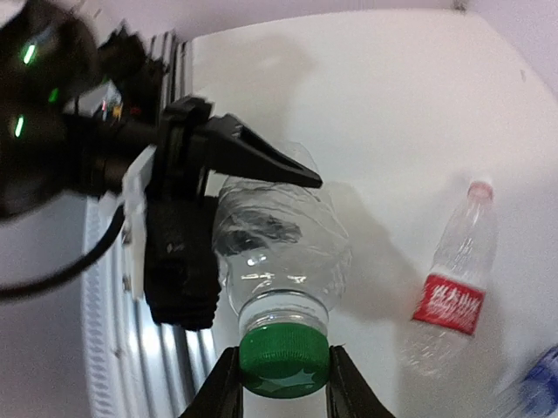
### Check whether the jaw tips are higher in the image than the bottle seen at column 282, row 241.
no

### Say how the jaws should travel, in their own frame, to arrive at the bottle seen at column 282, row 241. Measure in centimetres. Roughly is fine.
0 centimetres left / 2 centimetres up / 5 centimetres forward

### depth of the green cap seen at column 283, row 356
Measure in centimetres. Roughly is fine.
8 centimetres

